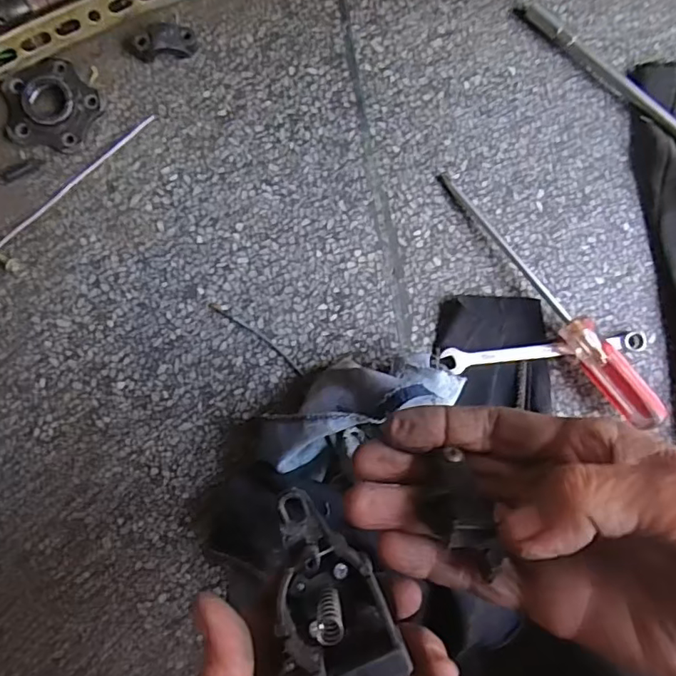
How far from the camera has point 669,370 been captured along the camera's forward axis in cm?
40.5

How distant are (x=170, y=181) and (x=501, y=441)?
30.7 cm

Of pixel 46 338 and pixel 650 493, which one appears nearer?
pixel 650 493

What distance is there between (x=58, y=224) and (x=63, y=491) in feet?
0.631

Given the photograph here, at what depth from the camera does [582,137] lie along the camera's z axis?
41.0 cm

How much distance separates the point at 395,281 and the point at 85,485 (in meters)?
0.269

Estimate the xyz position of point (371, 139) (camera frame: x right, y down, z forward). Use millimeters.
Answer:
(25, -151, 397)

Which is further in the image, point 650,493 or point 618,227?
point 618,227

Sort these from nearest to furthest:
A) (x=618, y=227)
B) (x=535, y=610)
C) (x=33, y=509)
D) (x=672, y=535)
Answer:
(x=672, y=535) → (x=535, y=610) → (x=33, y=509) → (x=618, y=227)

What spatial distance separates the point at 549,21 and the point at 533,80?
43mm

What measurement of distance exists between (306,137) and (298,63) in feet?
0.187

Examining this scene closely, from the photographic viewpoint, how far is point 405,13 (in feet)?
1.319

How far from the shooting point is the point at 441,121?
402 millimetres

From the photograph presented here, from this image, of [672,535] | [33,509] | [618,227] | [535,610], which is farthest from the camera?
[618,227]

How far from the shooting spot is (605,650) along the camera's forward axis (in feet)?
0.564

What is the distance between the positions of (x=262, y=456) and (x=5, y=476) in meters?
0.185

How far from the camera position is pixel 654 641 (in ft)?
0.538

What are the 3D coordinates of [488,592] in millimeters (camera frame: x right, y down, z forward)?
(54, 91, 187)

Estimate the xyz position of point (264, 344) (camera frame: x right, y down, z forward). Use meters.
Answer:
(-0.055, 0.005, 0.386)

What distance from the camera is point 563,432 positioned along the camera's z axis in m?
0.191

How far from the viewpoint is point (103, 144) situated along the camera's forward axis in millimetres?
385

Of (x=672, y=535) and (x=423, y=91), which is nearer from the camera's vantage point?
(x=672, y=535)

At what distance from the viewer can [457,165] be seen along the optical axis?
0.401 m
